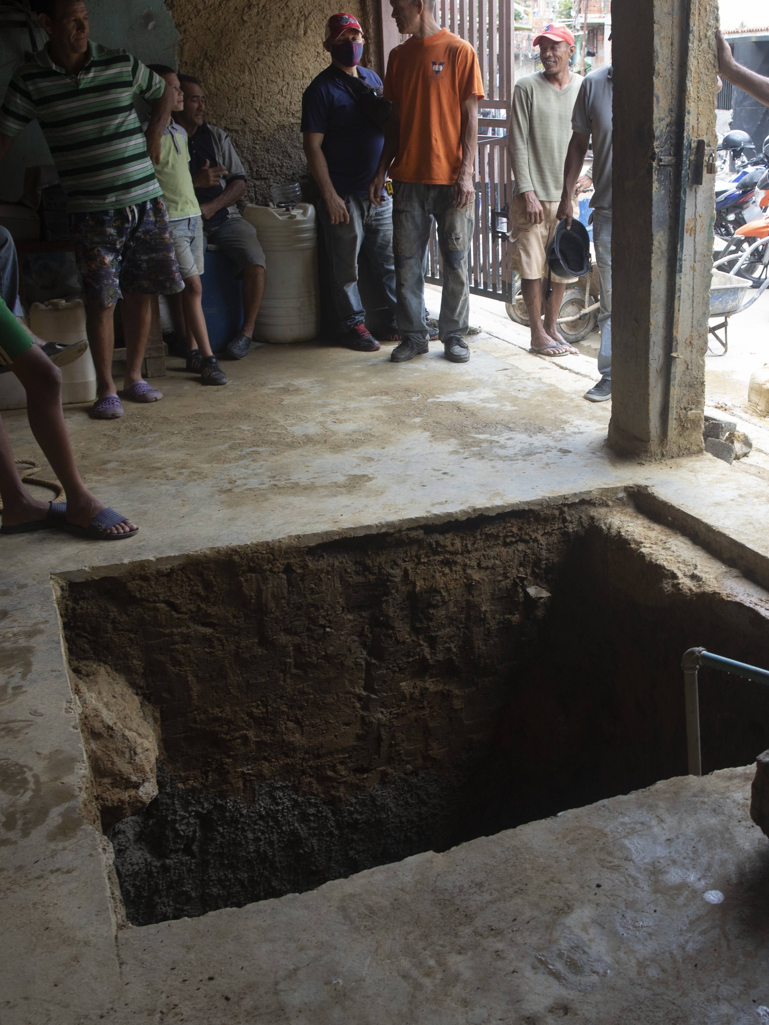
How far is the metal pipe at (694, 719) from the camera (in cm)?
252.1
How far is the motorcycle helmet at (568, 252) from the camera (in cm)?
546.1
